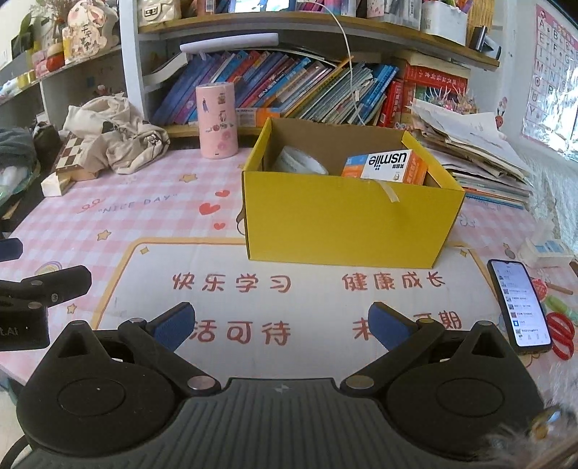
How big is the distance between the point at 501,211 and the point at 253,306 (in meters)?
0.554

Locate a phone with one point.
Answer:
[518, 306]

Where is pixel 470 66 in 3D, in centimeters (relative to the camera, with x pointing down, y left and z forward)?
(-49.3, -54.3, 49.6)

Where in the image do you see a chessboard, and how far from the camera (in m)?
(73, 159), 0.484 m

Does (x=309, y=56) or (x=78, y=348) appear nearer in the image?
(x=78, y=348)

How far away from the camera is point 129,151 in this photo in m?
0.524

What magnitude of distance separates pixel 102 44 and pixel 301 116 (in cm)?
56.7

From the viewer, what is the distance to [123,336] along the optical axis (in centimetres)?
7.5

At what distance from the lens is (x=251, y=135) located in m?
0.630

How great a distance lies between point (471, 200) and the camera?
18.22 inches

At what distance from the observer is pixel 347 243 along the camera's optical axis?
0.296m

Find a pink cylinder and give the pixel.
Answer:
[216,121]

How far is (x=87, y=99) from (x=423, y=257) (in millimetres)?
1158

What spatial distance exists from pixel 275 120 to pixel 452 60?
570 mm

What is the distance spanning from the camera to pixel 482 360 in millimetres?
54

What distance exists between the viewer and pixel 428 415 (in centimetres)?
4.1

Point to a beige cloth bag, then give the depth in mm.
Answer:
[116, 139], 507 mm

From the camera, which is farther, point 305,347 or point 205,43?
point 205,43

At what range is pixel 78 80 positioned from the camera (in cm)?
66.9

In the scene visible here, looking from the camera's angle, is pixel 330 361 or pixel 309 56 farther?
pixel 309 56

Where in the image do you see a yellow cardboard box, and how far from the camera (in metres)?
(347, 220), 0.276 metres

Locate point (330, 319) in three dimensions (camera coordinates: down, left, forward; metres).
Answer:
(0.081, -0.052, 0.263)
